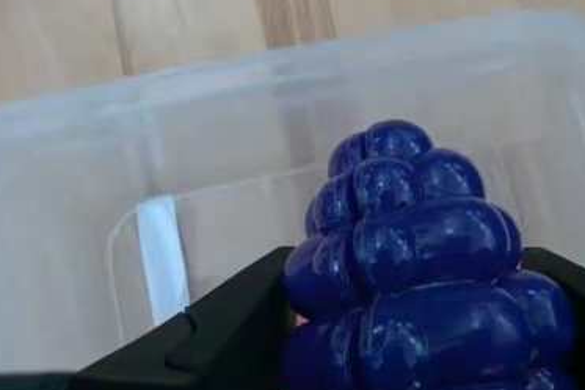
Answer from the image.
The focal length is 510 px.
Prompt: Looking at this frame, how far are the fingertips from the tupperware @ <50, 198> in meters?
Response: 0.122 m, roughly.

